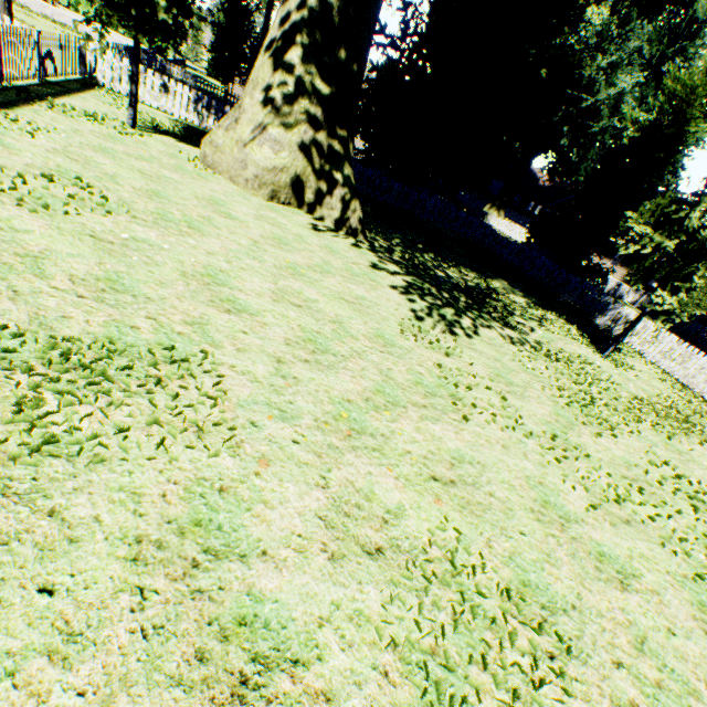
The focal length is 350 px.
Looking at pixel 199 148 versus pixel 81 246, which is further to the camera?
pixel 199 148

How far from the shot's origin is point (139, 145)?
9.74 metres

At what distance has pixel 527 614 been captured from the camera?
120 inches

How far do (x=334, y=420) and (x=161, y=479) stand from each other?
5.98 ft

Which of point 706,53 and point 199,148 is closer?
point 199,148

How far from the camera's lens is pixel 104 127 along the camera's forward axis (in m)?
9.73

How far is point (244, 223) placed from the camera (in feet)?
26.5

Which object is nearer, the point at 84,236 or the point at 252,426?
the point at 252,426

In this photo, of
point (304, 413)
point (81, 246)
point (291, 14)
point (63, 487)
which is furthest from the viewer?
point (291, 14)

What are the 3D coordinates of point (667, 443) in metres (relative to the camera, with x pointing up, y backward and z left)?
(-1.99, -7.80, -6.94)

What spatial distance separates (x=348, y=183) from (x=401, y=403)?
847 cm

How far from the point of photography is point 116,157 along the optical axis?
8.17m

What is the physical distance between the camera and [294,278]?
6734 millimetres

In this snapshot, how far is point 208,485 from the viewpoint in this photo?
2.82 meters

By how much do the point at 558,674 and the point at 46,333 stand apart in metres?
5.27

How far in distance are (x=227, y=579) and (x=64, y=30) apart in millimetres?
39533

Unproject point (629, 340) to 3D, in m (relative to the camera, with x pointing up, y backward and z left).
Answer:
(0.54, -15.16, -11.82)

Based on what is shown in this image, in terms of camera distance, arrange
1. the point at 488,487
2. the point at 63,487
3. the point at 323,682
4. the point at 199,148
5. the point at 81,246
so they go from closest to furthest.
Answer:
the point at 323,682 → the point at 63,487 → the point at 488,487 → the point at 81,246 → the point at 199,148

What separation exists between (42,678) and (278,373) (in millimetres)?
2957

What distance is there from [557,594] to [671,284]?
10949 mm

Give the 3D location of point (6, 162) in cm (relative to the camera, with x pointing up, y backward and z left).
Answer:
(312, -579, 569)

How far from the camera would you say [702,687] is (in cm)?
317

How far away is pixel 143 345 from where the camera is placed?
3.76 metres
